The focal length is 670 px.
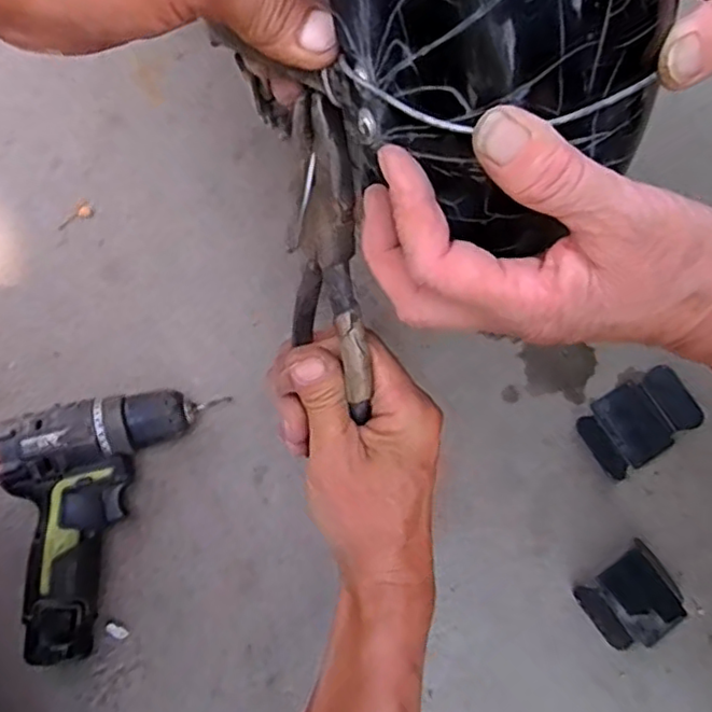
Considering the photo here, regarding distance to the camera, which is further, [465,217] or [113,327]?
[113,327]

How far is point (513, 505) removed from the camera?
527mm

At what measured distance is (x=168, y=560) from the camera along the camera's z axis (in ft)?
1.686

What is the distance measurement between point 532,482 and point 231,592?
0.249 metres

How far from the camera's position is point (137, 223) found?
56.4 centimetres

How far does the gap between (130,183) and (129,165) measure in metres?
0.017

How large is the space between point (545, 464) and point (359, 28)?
39.6 cm

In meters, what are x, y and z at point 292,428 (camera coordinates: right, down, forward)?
(-0.034, 0.039, 0.363)

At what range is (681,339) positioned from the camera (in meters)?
0.238

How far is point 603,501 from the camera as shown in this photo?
0.532 meters

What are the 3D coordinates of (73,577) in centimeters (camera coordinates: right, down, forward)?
(-19.8, 15.6, 46.7)

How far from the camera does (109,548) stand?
1.680ft

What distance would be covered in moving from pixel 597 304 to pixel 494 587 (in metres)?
0.353

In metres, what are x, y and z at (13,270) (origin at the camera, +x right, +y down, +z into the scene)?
(-0.286, -0.071, 0.557)

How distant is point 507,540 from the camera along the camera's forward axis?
1.715 feet

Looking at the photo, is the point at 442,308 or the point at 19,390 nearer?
the point at 442,308

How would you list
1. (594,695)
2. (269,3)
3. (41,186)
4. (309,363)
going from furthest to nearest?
(41,186), (594,695), (309,363), (269,3)

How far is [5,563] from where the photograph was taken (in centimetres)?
50.9

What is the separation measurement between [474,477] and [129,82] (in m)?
0.445

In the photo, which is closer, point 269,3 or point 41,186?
point 269,3

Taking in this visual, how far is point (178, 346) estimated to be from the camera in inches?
21.51

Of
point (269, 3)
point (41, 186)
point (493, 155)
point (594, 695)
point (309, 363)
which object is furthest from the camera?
point (41, 186)

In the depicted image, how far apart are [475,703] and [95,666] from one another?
288mm
